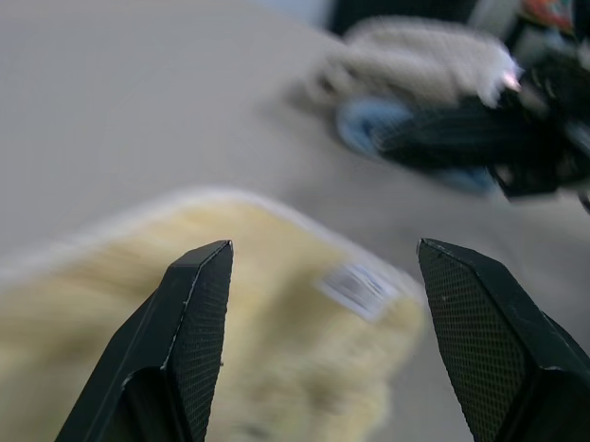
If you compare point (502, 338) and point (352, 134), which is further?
point (352, 134)

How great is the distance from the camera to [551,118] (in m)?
0.162

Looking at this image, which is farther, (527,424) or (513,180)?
(513,180)

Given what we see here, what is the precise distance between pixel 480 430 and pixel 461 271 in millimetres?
31

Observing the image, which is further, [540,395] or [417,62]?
[417,62]

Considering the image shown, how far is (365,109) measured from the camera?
0.323 meters

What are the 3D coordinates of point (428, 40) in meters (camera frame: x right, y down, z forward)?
(0.110, -0.149, 0.304)

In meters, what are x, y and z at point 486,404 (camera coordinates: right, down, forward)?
(0.036, 0.035, 0.070)

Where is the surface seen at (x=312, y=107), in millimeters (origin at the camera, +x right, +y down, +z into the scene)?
(17, -110, 359)

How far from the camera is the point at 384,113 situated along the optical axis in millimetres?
321

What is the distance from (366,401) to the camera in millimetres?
143

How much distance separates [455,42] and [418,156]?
0.611 feet

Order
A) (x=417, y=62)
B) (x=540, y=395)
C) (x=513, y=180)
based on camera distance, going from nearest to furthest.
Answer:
(x=540, y=395) → (x=513, y=180) → (x=417, y=62)

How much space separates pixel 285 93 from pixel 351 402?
0.301 metres

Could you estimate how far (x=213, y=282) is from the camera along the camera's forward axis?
0.087m

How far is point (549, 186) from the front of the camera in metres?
0.167

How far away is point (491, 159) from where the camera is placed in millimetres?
174

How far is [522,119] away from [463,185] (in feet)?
0.462

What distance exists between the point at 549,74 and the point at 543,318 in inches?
5.61

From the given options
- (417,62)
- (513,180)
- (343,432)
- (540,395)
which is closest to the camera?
(540,395)

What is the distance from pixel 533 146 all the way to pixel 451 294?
122 millimetres

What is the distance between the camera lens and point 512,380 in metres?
0.063

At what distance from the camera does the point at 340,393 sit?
14.0 centimetres
